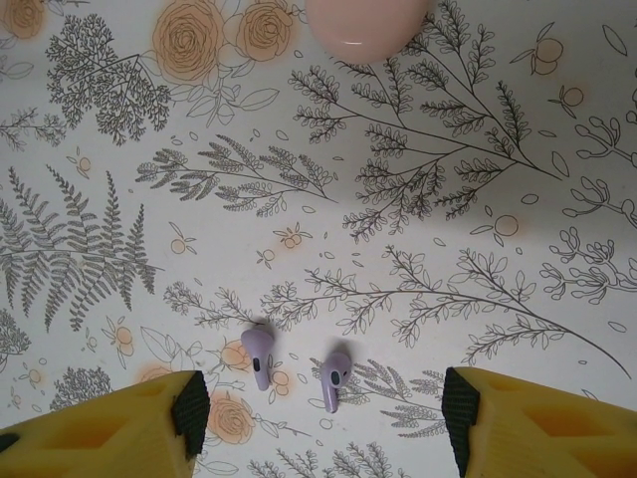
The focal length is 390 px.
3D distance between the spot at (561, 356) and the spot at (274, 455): 15 cm.
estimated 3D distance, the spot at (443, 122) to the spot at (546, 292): 8 cm.
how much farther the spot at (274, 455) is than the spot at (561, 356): 4 cm.
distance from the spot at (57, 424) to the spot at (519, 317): 16 cm.
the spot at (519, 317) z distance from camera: 16 cm.
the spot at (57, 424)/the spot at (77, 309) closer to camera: The spot at (57, 424).
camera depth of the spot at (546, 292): 16 cm.
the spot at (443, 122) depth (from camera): 16 cm.
